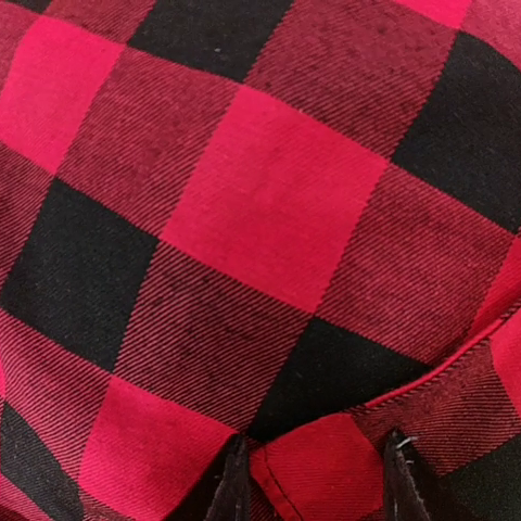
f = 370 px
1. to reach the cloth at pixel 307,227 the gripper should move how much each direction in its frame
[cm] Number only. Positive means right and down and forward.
(-0.2, -5.7, +1.9)
